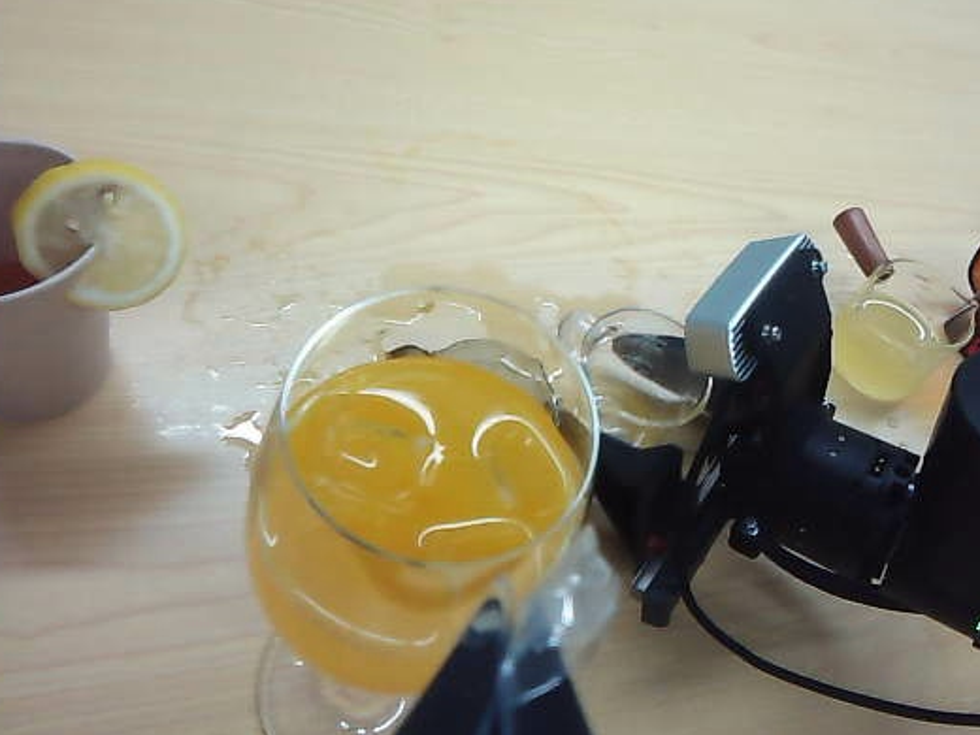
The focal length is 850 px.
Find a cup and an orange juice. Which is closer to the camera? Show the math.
Cup: at (905, 323), depth ≈ 48.0 cm
Orange juice: at (419, 468), depth ≈ 20.1 cm
Compare the depths: 20.1 < 48.0
Answer: orange juice
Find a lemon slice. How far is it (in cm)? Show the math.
Position in the image: (100, 204)
Endpoints: (98, 161), (98, 308)
Size in the image = 308 − 161 = 147 px
Real size ≈ 5.1 cm
Depth = focal length × real size / size in the image = 850 × 5.1 / 147 = 29.5 cm
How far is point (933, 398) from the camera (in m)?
0.492
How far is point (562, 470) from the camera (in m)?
0.215
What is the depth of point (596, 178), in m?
0.526
